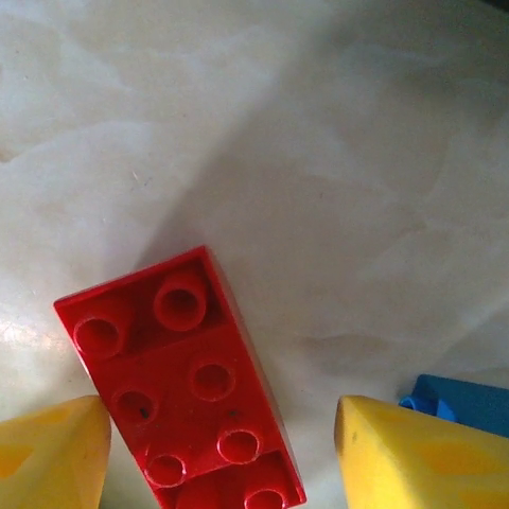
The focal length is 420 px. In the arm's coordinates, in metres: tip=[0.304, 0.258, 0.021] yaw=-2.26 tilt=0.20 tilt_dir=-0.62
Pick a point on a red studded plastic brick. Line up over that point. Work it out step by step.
Red studded plastic brick: pixel (185, 382)
Spot straight below the gripper: (223, 416)
Offset right in the image ≈ -0.007 m
Offset up in the image ≈ 0.013 m
Image right, in the arm's axes = (cos(yaw), sin(yaw)) = (cos(-2.26), sin(-2.26)) = (-0.636, -0.772)
Image up, in the arm's axes = (-sin(yaw), cos(yaw)) = (0.772, -0.636)
Move = offset right · image right + offset up · image up = -0.007 · (-0.636, -0.772) + 0.013 · (0.772, -0.636) = (0.014, -0.003) m
New position = tip + move = (0.304, 0.258) + (0.014, -0.003) = (0.318, 0.255) m
Length of the move = √(0.014² + (-0.003)²) = 0.014 m
Lined up before moving (within 0.02 m)? 0.014 < 0.02, so yes
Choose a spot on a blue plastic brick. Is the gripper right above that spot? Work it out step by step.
Blue plastic brick: pixel (491, 409)
Spot straight below the gripper: (223, 416)
Offset right in the image ≈ 0.063 m
Offset up in the image ≈ -0.001 m
Image right, in the arm's axes = (cos(yaw), sin(yaw)) = (cos(-2.26), sin(-2.26)) = (-0.636, -0.772)
Image up, in the arm's axes = (-sin(yaw), cos(yaw)) = (0.772, -0.636)
Move = offset right · image right + offset up · image up = 0.063 · (-0.636, -0.772) + (-0.001) · (0.772, -0.636) = (-0.041, -0.048) m
New position = tip + move = (0.304, 0.258) + (-0.041, -0.048) = (0.263, 0.210) m
Length of the move = √((-0.041)² + (-0.048)²) = 0.063 m
Lined up (within 0.02 m)? 0.063 ≥ 0.02, so no
